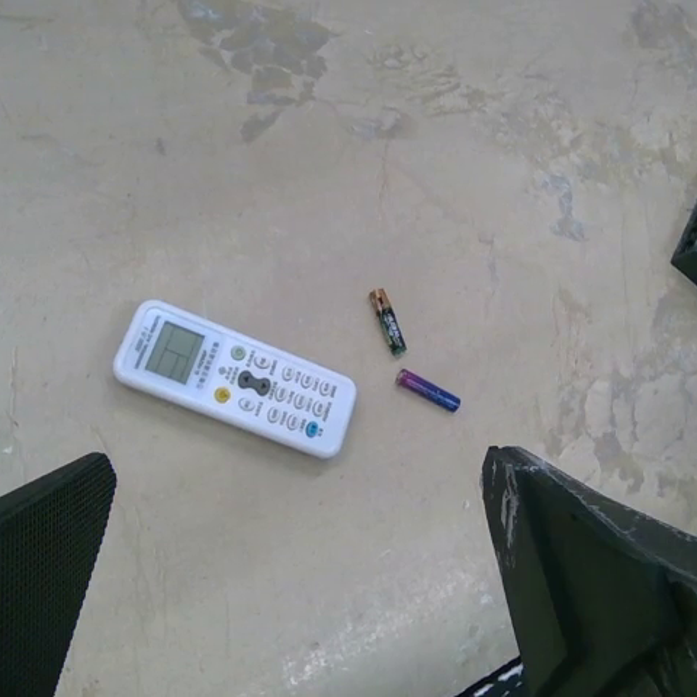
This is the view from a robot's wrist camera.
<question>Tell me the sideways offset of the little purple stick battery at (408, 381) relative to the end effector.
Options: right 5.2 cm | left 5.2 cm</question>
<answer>right 5.2 cm</answer>
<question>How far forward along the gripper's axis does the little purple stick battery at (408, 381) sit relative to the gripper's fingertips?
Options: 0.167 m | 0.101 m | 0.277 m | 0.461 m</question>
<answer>0.167 m</answer>
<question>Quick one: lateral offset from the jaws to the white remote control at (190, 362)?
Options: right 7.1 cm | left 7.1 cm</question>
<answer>left 7.1 cm</answer>
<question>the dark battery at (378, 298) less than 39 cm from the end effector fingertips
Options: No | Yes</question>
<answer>Yes</answer>
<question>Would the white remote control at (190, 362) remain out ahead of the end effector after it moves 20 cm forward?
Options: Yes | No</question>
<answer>No</answer>
